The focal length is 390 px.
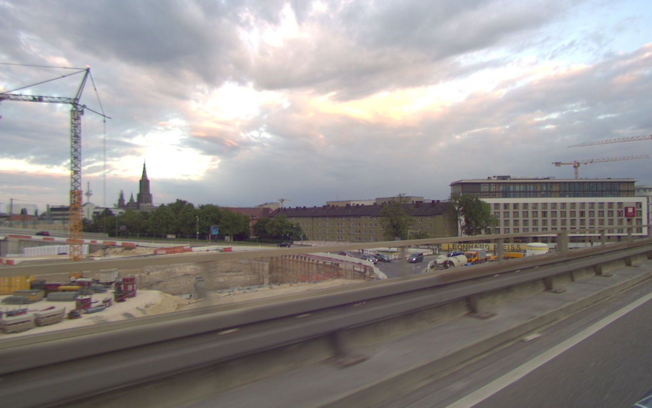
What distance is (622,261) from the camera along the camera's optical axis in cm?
963

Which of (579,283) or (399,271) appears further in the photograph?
(399,271)

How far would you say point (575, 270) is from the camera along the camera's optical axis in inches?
302

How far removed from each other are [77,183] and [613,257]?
7307 cm

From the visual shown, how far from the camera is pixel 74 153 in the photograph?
64396mm

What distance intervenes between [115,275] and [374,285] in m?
50.6

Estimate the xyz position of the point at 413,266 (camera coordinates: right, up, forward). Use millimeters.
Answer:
(17236, -11738, 76428)

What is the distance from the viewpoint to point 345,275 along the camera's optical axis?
72937 mm

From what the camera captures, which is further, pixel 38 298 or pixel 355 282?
pixel 355 282

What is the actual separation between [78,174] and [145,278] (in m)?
24.6

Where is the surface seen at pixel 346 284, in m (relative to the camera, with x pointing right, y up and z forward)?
(3.27, -12.17, 61.41)

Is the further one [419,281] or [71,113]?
[71,113]

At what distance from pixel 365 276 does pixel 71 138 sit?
52706 mm

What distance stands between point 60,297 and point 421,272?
172 ft

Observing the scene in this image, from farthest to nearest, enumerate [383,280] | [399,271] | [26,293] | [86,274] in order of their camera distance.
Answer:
[86,274] > [399,271] > [383,280] > [26,293]

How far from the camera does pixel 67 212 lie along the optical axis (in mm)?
63579

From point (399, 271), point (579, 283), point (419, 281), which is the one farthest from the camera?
point (399, 271)

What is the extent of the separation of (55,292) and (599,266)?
2174 inches

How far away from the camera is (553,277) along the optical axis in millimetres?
6706

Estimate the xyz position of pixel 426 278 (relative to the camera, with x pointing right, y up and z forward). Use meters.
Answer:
(16.18, -11.36, 62.45)

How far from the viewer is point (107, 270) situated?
6274 centimetres

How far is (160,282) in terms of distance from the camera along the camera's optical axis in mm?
79812

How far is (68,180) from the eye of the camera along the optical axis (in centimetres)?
6384
